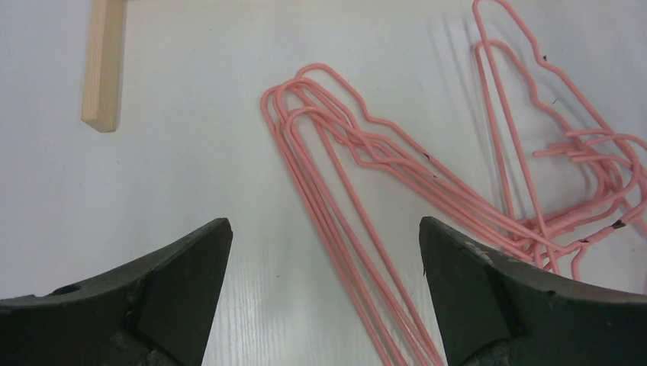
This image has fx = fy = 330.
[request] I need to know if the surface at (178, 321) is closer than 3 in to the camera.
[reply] Nope.
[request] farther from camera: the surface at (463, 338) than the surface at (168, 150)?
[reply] Nope.
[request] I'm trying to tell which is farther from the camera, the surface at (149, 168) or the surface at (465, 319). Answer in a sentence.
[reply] The surface at (149, 168) is further away.
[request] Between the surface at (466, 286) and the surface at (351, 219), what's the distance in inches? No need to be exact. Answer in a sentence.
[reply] I get 6 in.
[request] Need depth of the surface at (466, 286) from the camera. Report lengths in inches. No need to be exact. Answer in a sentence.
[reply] The depth is 4 in.
